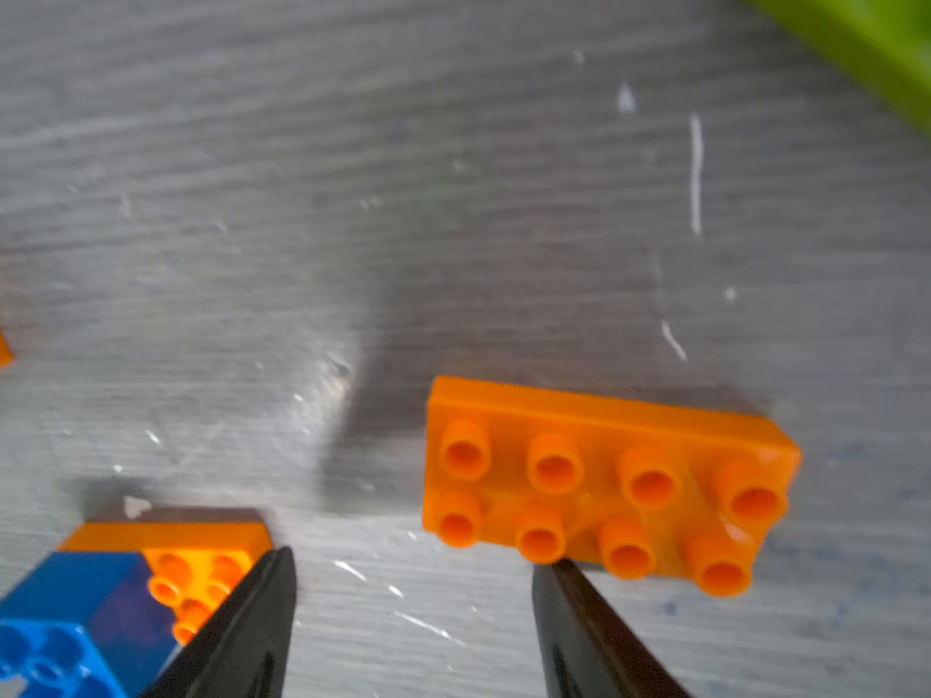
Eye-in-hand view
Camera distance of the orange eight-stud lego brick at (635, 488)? 2.8in, roughly.
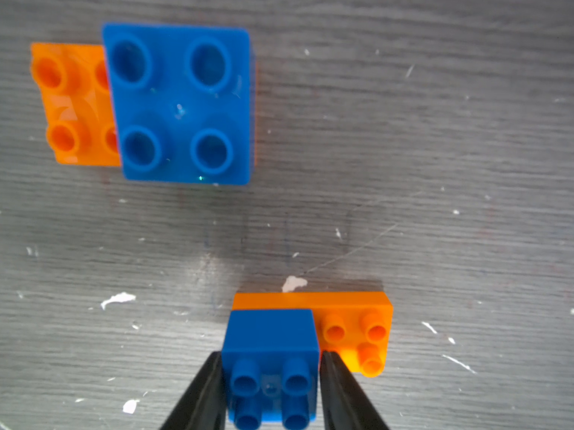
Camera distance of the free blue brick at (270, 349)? 3.2in, roughly.
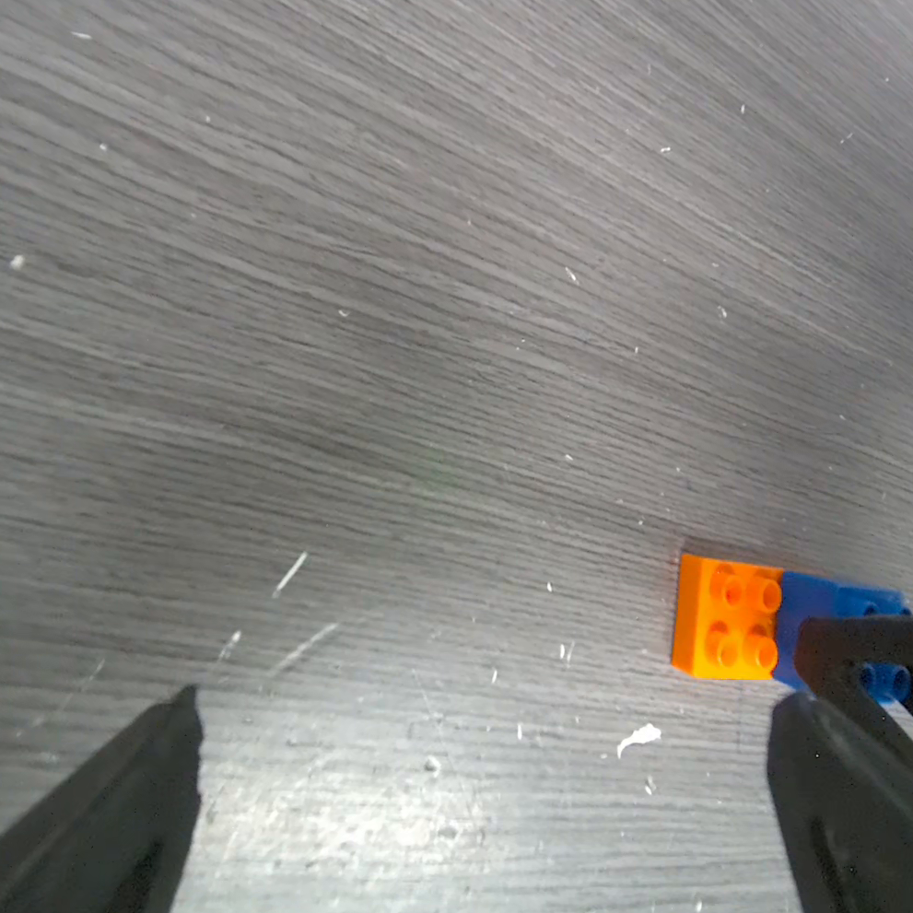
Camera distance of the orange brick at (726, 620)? 7.4in, roughly.
